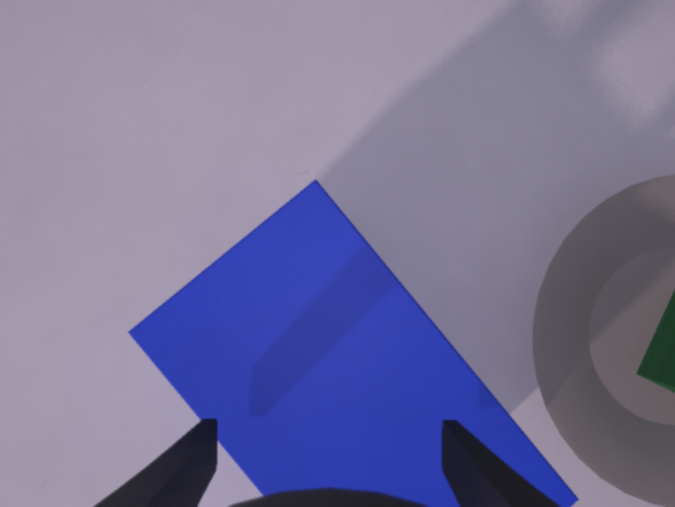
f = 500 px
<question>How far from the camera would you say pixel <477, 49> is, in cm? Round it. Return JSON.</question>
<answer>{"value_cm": 24}</answer>
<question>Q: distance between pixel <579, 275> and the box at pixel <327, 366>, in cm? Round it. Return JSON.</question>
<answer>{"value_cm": 13}</answer>
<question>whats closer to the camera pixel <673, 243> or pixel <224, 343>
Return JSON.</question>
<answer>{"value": "pixel <224, 343>"}</answer>
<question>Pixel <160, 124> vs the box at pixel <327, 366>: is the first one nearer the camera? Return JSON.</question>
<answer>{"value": false}</answer>
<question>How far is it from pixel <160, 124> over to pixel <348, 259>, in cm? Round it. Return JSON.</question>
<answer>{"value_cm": 13}</answer>
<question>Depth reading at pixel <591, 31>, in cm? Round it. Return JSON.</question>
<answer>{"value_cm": 24}</answer>
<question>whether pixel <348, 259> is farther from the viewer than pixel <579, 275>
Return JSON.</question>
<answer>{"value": false}</answer>
